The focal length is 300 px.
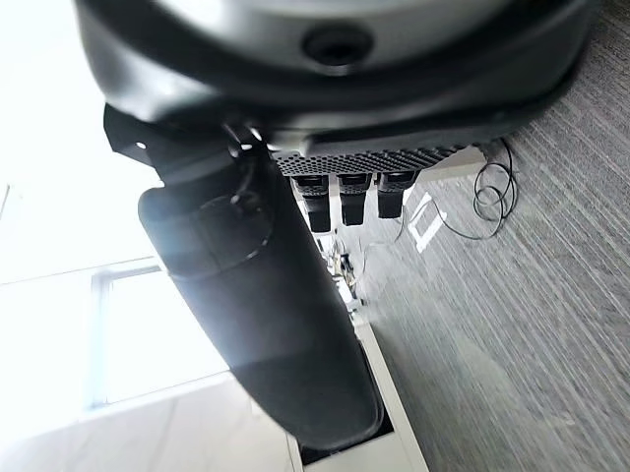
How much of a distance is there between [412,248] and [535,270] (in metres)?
0.61

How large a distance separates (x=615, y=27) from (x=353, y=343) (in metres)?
0.89

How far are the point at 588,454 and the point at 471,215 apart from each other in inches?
29.11

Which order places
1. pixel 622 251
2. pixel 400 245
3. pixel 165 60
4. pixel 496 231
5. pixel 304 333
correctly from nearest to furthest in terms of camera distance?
pixel 165 60 < pixel 304 333 < pixel 622 251 < pixel 496 231 < pixel 400 245

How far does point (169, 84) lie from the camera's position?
0.05m

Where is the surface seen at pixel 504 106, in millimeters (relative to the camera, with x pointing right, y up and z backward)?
(32, 24, -50)

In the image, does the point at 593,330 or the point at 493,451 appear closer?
the point at 593,330

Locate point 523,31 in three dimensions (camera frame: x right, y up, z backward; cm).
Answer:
(3.0, 3.0, -4.2)

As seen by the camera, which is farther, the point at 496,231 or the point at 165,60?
the point at 496,231

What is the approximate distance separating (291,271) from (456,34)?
5.0 centimetres

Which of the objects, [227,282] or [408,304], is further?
[408,304]

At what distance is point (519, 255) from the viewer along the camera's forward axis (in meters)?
0.89

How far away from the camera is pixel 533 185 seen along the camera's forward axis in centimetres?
80.4

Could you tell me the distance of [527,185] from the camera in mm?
819

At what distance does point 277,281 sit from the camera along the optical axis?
6.5 cm

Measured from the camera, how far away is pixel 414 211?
1366 millimetres

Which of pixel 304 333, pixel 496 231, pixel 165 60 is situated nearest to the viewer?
pixel 165 60

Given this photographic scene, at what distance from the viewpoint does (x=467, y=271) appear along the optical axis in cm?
110.9

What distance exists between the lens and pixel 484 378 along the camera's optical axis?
44.13 inches

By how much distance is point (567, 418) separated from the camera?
82.6cm

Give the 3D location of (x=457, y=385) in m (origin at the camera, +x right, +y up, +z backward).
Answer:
(0.622, -0.602, -1.291)

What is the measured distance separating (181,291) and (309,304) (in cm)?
2.9

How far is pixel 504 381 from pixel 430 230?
0.61 metres
